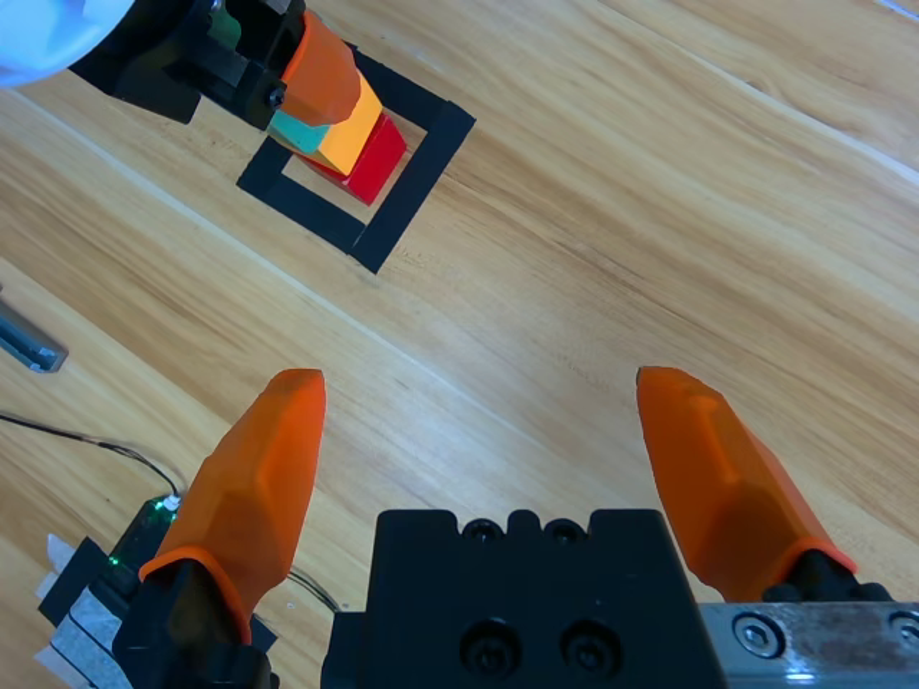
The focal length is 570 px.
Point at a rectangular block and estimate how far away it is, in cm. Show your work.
Position in the image: (342, 144)
Edge pixels: (327, 167), (375, 96)
Span in pixels = √((375 - 327)² + (167 - 96)²) = 86 px
Physical span ≈ 4.2 cm
Depth = focal length · physical span / span in pixels = 570 · 4.2 / 86 = 27.8 cm
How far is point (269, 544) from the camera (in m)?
0.104
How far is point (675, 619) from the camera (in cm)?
6.8
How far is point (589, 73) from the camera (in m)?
0.302
